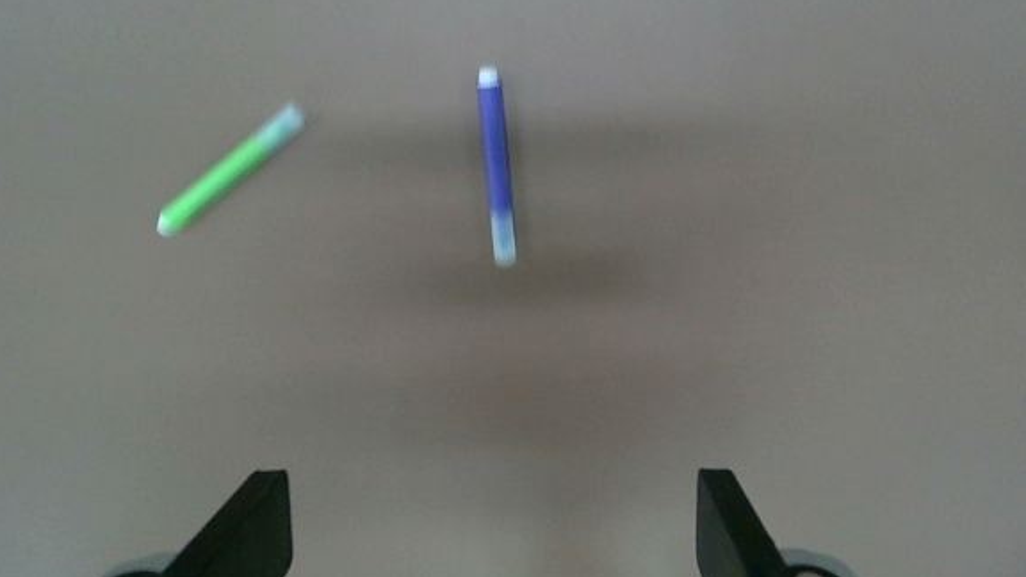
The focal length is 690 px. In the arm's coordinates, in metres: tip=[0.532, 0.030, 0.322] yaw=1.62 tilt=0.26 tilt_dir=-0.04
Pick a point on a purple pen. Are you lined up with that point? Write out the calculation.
Purple pen: at (494, 162)
Where the gripper would land: (532, 152)
Error right in the image ≈ -0.026 m
Error up in the image ≈ -0.005 m
Image right, in the arm's axes = (cos(yaw), sin(yaw)) = (cos(1.62), sin(1.62)) = (-0.049, 0.999)
Image up, in the arm's axes = (-sin(yaw), cos(yaw)) = (-0.999, -0.049)
Move = error right × image right + error up × image up = -0.026 × (-0.049, 0.999) + (-0.005) × (-0.999, -0.049) = (0.006, -0.026) m
Target = tip + move = (0.532, 0.030) + (0.006, -0.026) = (0.538, 0.004) m
Length of the move = √(0.006² + (-0.026)²) = 0.027 m
Lined up (within 0.02 m)? 0.027 ≥ 0.02, so no
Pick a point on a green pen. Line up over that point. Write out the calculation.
Green pen: at (227, 173)
Where the gripper would land: (532, 152)
Error right in the image ≈ -0.214 m
Error up in the image ≈ -0.009 m
Image right, in the arm's axes = (cos(yaw), sin(yaw)) = (cos(1.62), sin(1.62)) = (-0.049, 0.999)
Image up, in the arm's axes = (-sin(yaw), cos(yaw)) = (-0.999, -0.049)
Move = error right × image right + error up × image up = -0.214 × (-0.049, 0.999) + (-0.009) × (-0.999, -0.049) = (0.019, -0.213) m
Target = tip + move = (0.532, 0.030) + (0.019, -0.213) = (0.551, -0.183) m
Length of the move = √(0.019² + (-0.213)²) = 0.214 m
Lined up before the move (within 0.02 m)? 0.214 ≥ 0.02, so no
